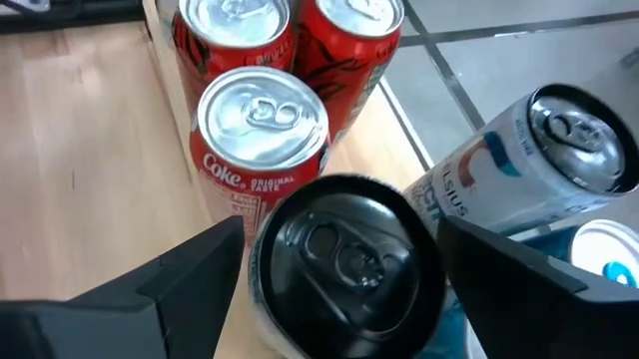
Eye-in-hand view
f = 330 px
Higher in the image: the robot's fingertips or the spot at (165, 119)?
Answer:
the spot at (165, 119)
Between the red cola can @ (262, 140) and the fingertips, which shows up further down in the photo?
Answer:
the fingertips
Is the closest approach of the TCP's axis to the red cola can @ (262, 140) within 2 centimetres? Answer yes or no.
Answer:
no
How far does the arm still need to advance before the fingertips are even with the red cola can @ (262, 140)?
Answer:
roughly 3.6 centimetres
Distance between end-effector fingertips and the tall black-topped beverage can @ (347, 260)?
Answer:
roughly 2.0 centimetres
